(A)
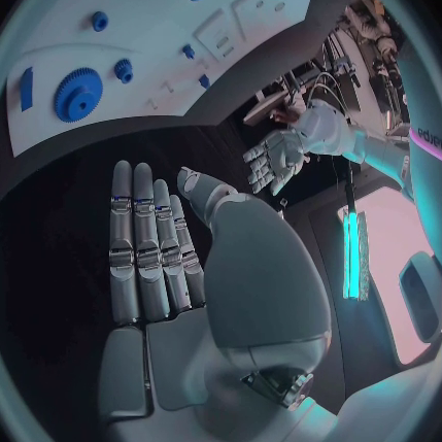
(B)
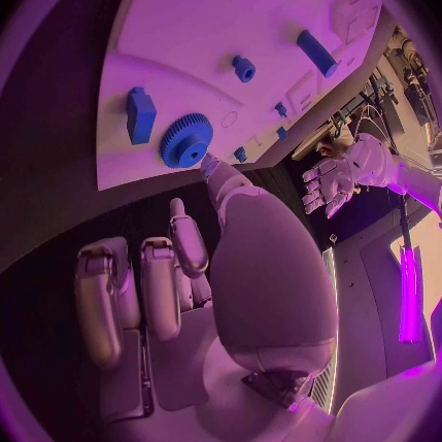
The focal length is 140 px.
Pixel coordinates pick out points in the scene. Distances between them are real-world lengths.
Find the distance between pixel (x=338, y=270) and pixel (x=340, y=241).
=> approx. 35.7 in
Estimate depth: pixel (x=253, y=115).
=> approx. 7.1 in
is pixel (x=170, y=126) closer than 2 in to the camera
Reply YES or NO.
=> NO
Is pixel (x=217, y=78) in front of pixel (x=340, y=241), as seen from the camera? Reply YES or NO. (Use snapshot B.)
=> YES
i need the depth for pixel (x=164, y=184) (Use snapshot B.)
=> approx. 8.5 in
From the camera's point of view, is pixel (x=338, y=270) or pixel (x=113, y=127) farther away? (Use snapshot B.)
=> pixel (x=338, y=270)
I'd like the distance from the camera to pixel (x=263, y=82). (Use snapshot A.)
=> approx. 18.4 in
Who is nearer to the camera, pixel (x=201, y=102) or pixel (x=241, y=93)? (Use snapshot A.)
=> pixel (x=201, y=102)
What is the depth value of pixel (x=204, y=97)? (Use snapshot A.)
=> approx. 13.6 in
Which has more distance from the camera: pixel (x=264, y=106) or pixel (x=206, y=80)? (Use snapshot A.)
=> pixel (x=264, y=106)
